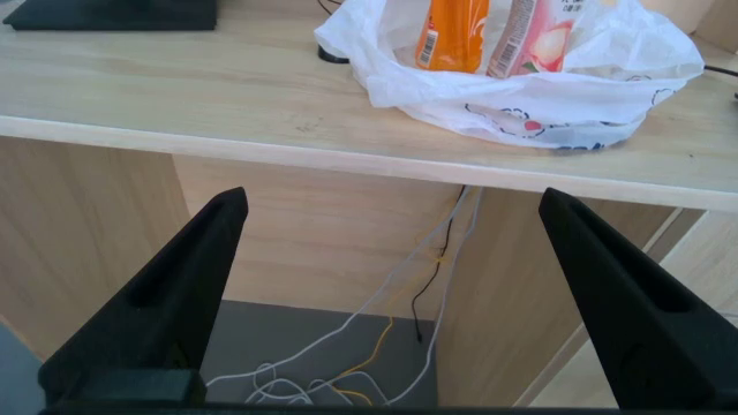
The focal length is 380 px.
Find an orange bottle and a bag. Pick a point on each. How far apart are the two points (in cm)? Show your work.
Orange bottle: pixel (452, 36), depth ≈ 34.9 cm
Bag: pixel (578, 107), depth ≈ 30.4 cm
Difference across the image ≈ 12.3 cm
Depth difference = 34.9 − 30.4 = 4.5 cm
Straight-line distance = √(difference across the image² + depth difference²) = √(12.3² + 4.5²) = 13.1 cm
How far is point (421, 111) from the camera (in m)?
0.318
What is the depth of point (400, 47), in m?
0.389
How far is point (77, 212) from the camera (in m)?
0.599
